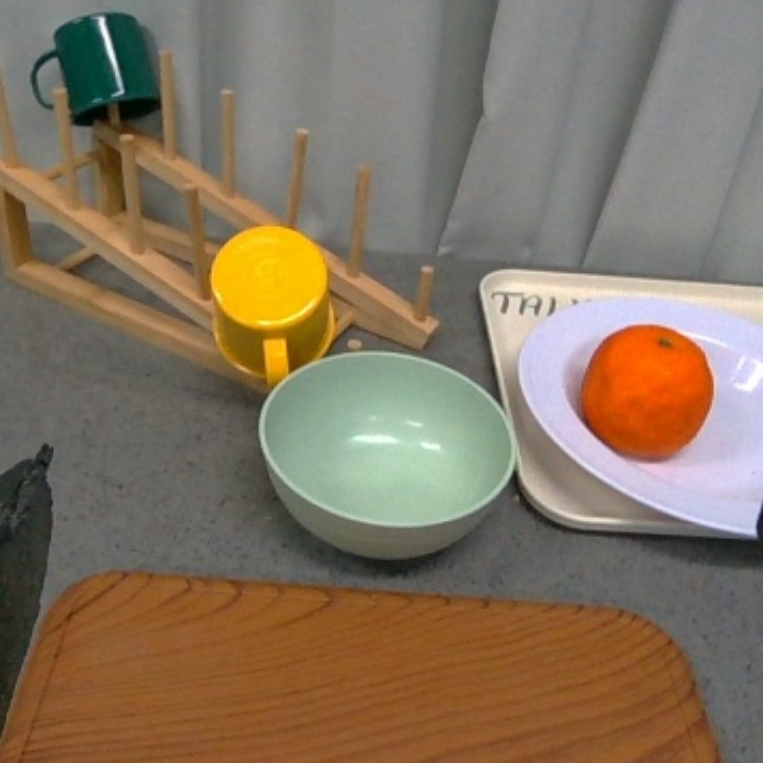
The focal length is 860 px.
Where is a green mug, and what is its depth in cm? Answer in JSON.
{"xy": [99, 48], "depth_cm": 63.8}
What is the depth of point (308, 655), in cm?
39.3
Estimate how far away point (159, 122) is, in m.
0.678
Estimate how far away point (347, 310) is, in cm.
63.2
